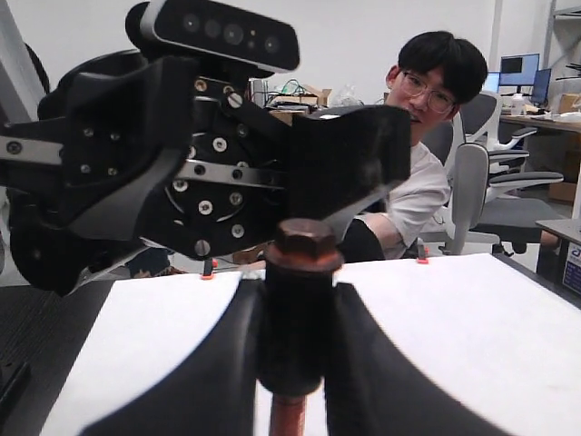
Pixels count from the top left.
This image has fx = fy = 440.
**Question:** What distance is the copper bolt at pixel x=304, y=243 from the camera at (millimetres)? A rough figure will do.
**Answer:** 103 mm

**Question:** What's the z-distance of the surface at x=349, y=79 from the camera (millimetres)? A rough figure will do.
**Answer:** 3839 mm

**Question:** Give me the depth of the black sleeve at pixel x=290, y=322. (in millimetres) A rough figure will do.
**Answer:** 103 mm

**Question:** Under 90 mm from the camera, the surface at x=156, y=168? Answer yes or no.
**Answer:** no

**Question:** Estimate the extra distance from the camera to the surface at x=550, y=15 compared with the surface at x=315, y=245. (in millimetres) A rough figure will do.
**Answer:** 4327 mm

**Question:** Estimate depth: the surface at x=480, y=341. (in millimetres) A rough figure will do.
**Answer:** 491 mm

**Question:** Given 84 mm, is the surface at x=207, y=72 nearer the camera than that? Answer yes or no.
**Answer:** no

